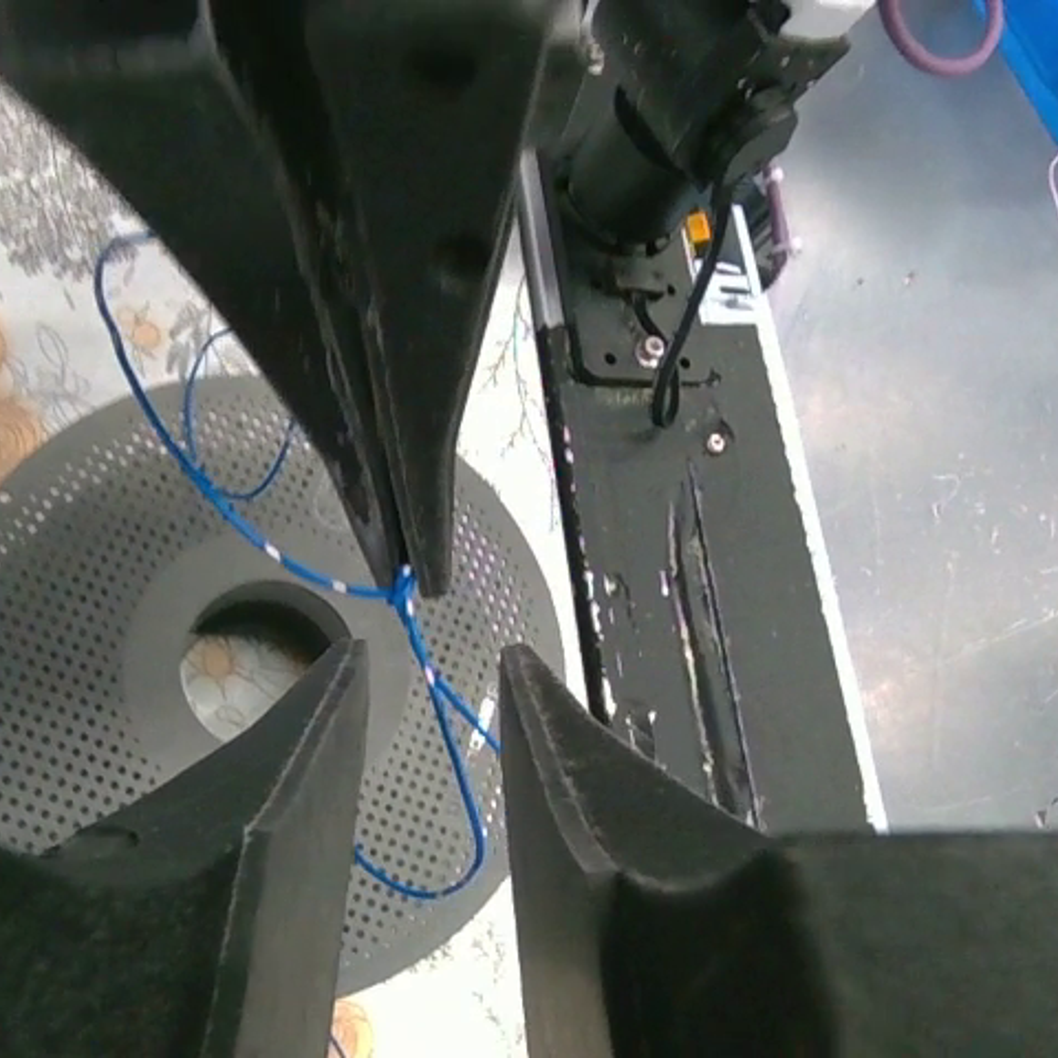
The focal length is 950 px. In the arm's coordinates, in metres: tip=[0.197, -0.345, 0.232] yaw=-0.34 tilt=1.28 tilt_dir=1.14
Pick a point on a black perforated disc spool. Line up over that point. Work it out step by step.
Black perforated disc spool: at (95, 560)
Where the gripper would land: (266, 814)
Gap right in the picture ≈ -0.064 m
Gap up in the picture ≈ 0.065 m
Picture right, in the arm's axes = (cos(yaw), sin(yaw)) = (cos(-0.34), sin(-0.34)) = (0.943, -0.333)
Picture up, in the arm's axes = (-sin(yaw), cos(yaw)) = (0.333, 0.943)
Move = gap right × picture right + gap up × picture up = -0.064 × (0.943, -0.333) + 0.065 × (0.333, 0.943) = (-0.039, 0.083) m
New position = tip + move = (0.197, -0.345) + (-0.039, 0.083) = (0.158, -0.262) m
Length of the move = √((-0.039)² + 0.083²) = 0.092 m
Lined up before the move (within 0.02 m)? 0.092 ≥ 0.02, so no
